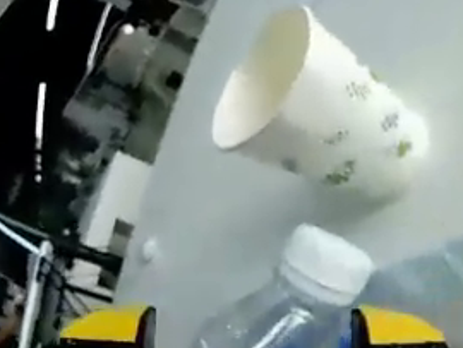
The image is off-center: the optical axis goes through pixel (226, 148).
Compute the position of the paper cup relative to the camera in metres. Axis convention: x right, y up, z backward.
[0.025, 0.008, -0.122]
